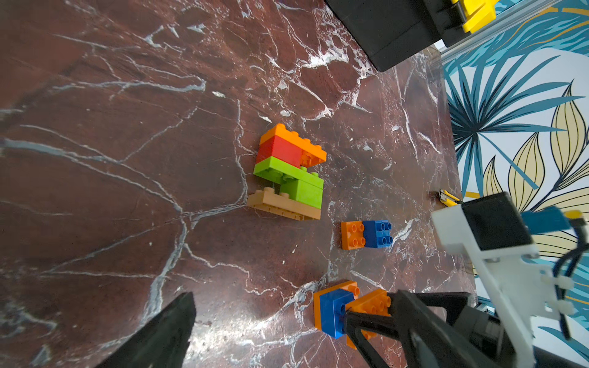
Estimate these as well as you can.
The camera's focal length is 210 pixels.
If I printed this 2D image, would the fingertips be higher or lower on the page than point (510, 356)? In the 2D image, the fingertips appear higher than point (510, 356).
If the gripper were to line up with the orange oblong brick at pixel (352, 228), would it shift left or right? It's right for the orange oblong brick at pixel (352, 228).
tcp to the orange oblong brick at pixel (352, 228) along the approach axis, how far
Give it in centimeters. Roughly 14.3 cm ahead of the tips.
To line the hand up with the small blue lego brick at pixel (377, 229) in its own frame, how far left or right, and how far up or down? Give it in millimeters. The alignment correction needed for the small blue lego brick at pixel (377, 229) in the end effector's frame is 106 mm right and 77 mm down.
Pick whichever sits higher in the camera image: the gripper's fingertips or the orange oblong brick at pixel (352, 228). In the camera image, the orange oblong brick at pixel (352, 228) appears higher than the gripper's fingertips.
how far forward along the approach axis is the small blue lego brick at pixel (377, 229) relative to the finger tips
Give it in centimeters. 14.5 cm forward.
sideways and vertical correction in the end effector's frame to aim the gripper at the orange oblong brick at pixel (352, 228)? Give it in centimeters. Aligning the claw with the orange oblong brick at pixel (352, 228) in the gripper frame takes 7.4 cm right and 7.4 cm down.
